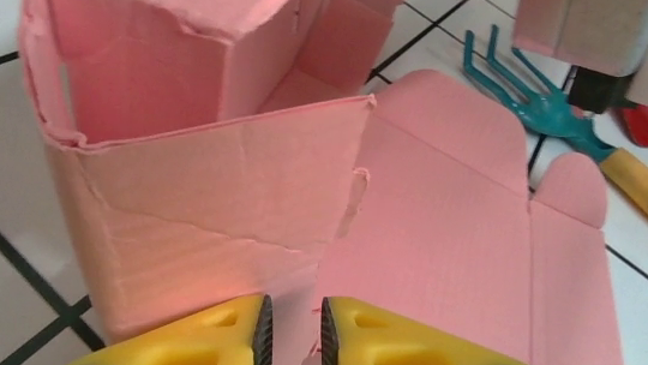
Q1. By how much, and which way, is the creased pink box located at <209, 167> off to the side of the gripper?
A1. The TCP must translate sideways to align with the creased pink box located at <209, 167>, by 1.2 centimeters to the left.

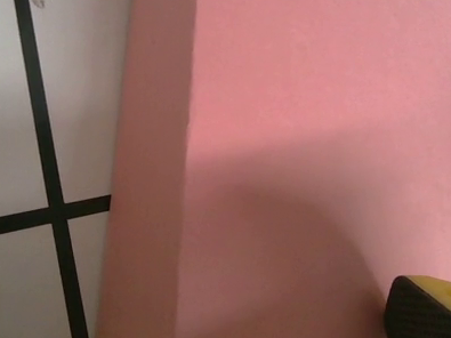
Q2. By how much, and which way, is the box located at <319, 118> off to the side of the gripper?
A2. The TCP must translate sideways to align with the box located at <319, 118>, by 3.1 centimeters to the right.

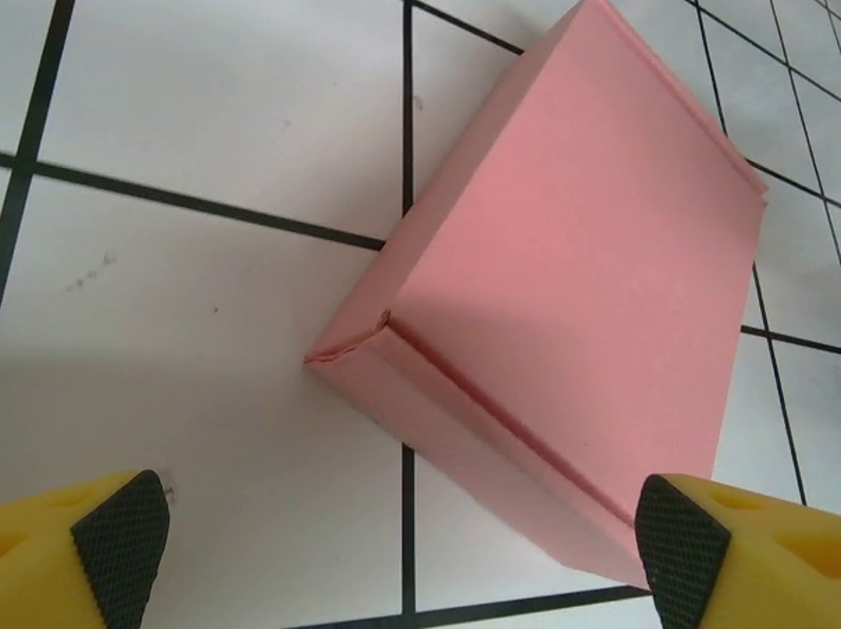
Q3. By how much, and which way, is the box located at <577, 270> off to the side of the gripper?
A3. The TCP must translate sideways to align with the box located at <577, 270>, by 4.6 centimeters to the right.

